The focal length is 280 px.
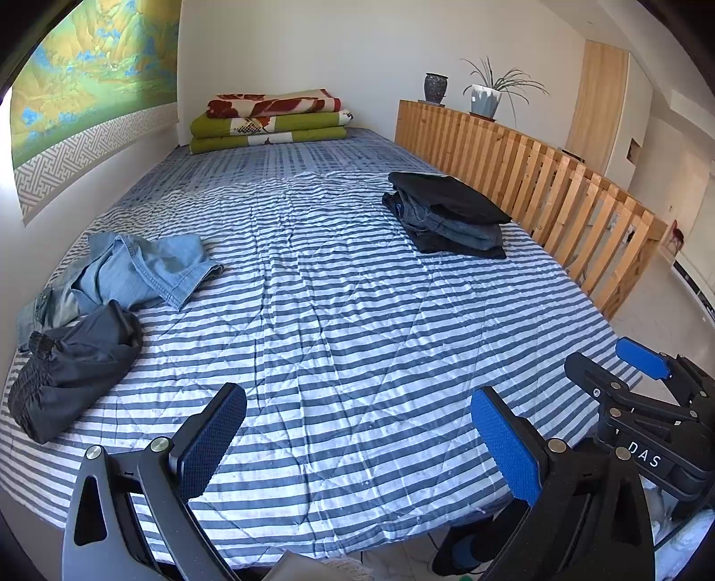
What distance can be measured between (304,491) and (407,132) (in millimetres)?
1644

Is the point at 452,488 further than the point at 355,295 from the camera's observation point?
No

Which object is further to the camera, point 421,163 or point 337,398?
point 421,163

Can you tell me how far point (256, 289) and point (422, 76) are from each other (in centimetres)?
216.9

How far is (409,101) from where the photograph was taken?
1.24 metres

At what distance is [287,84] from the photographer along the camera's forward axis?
1.42m

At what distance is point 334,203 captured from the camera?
69.7 cm

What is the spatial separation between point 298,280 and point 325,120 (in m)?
1.30

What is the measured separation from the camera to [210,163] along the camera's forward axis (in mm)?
1019

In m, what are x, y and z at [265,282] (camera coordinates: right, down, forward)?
(-0.159, -0.044, 0.463)

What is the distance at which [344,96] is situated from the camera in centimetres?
158.4

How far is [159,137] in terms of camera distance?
1075mm

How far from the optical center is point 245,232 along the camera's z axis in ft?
1.89

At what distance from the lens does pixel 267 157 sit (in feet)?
3.42

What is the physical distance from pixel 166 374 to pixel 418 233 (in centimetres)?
52.2

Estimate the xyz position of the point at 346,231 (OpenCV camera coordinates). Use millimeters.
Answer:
(-24, -167, 594)

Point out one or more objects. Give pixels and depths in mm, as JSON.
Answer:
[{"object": "wooden rail", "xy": [536, 179], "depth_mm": 645}]

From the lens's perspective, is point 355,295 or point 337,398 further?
point 355,295
